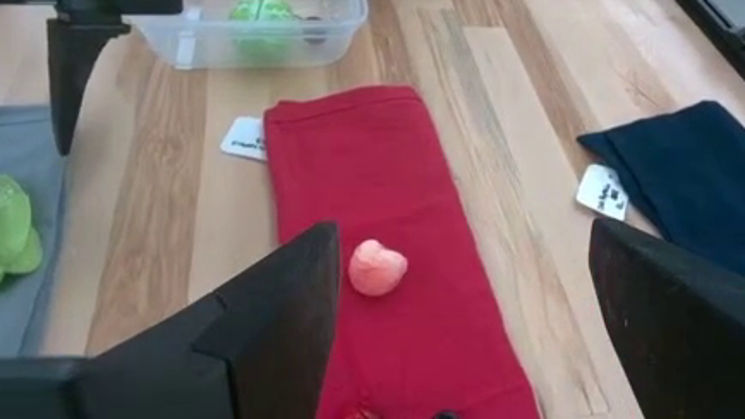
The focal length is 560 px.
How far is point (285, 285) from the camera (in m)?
0.076
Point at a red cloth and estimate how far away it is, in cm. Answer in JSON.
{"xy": [421, 363], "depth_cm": 29.0}
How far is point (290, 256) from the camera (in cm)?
8.6
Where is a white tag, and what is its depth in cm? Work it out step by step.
Position in the image: (601, 193)
Edge pixels: (583, 181), (627, 200)
Size in the image = sqrt((627 - 583)**2 + (200 - 181)**2) = 48 px
Real size ~ 3.4 cm
Distance = focal length * real size / size in the image = 560 * 3.4 / 48 = 39.7 cm
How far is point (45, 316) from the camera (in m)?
0.281
